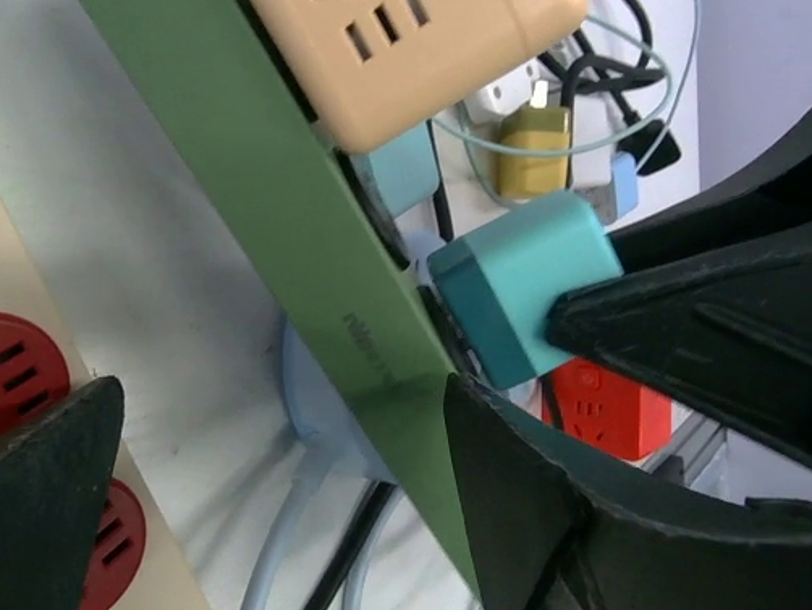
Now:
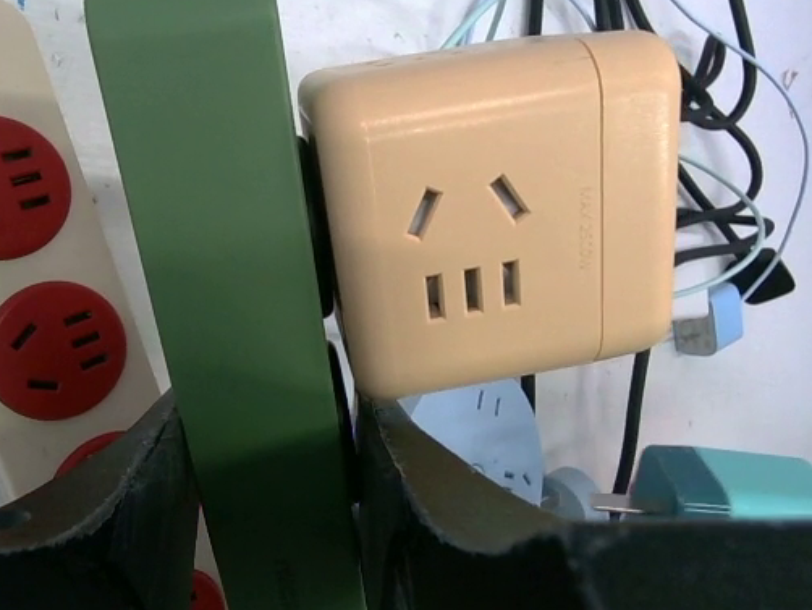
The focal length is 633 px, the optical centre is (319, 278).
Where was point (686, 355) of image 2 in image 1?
hidden
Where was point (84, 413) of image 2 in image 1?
out of view
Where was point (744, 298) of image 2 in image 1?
[638, 169]
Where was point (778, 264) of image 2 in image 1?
[666, 135]
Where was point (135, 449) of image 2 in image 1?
on the gripper
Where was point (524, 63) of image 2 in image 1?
out of view
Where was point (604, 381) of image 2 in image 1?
hidden
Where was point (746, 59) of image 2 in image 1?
out of view
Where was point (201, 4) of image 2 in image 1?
out of view
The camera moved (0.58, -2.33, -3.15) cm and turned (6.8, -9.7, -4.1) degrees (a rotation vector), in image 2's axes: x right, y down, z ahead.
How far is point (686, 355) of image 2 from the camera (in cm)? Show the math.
Same point in image 1: hidden, so can't triangulate
Estimated depth ≈ 43.7 cm
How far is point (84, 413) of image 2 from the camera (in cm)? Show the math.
Same point in image 1: out of view, so can't triangulate
Estimated depth ≈ 17.0 cm
